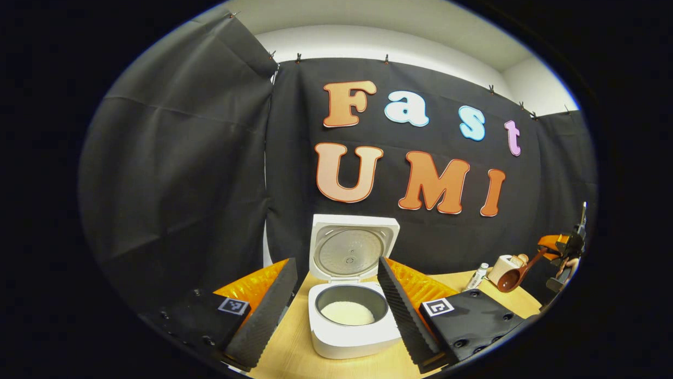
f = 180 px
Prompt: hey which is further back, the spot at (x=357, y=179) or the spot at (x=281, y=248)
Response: spot at (x=281, y=248)

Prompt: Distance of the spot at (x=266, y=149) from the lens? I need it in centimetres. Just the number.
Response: 88.5

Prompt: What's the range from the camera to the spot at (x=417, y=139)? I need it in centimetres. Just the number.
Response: 76.6

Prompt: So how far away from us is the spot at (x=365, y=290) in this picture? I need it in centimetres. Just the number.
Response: 45.8

